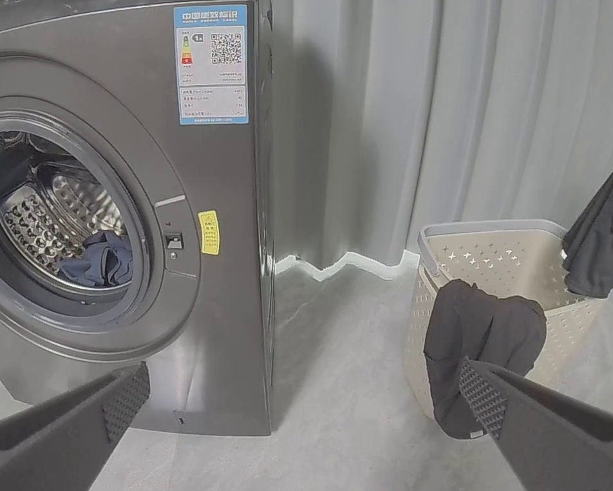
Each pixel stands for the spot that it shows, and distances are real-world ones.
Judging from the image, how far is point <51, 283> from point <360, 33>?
about 0.891 m
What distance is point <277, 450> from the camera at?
about 0.613 m
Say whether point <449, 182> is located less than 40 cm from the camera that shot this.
no
